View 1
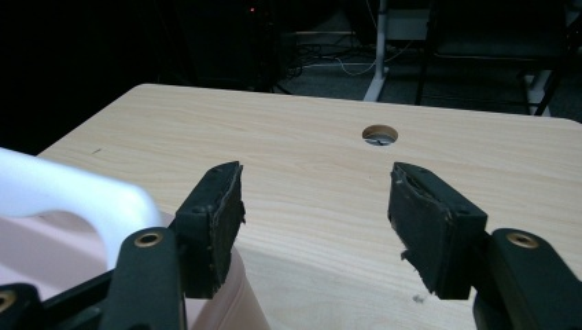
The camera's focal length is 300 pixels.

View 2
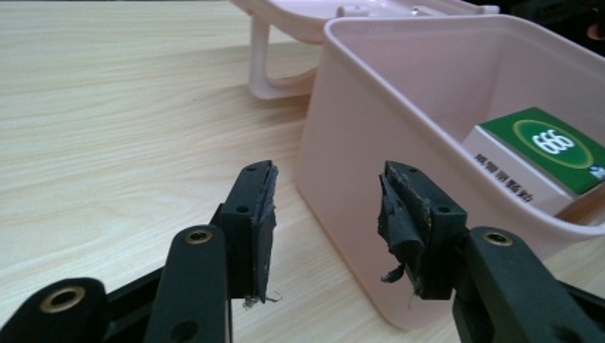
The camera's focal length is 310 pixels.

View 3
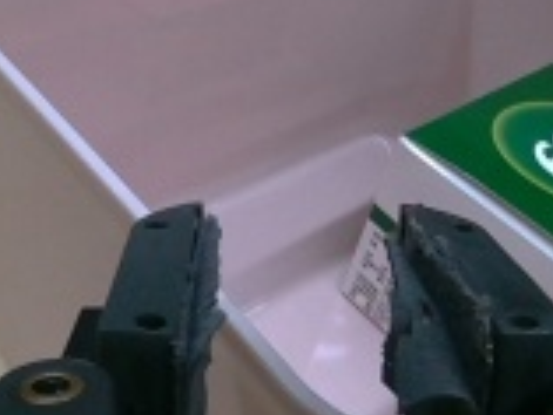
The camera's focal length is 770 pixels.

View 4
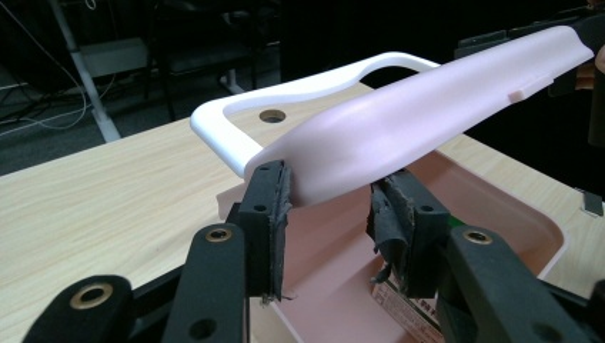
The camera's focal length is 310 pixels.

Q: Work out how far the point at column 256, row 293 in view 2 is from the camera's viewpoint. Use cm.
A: Approximately 8.0 centimetres.
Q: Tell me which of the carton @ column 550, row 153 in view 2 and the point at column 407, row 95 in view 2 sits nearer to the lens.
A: The carton @ column 550, row 153 in view 2.
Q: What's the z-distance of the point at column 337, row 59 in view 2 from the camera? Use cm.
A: Approximately 16.2 centimetres.
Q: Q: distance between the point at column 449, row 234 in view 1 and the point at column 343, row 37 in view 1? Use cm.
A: Approximately 229.9 centimetres.
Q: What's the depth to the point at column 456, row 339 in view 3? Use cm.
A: Approximately 8.7 centimetres.
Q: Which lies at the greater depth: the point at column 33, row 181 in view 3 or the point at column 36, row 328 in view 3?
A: The point at column 36, row 328 in view 3.
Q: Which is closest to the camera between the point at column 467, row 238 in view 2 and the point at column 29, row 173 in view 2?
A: The point at column 467, row 238 in view 2.
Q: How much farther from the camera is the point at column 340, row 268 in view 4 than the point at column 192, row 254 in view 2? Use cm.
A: 27.1 centimetres.
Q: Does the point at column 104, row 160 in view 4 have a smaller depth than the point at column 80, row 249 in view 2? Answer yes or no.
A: No.
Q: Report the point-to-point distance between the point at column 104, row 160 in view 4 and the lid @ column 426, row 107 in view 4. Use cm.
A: Approximately 48.3 centimetres.
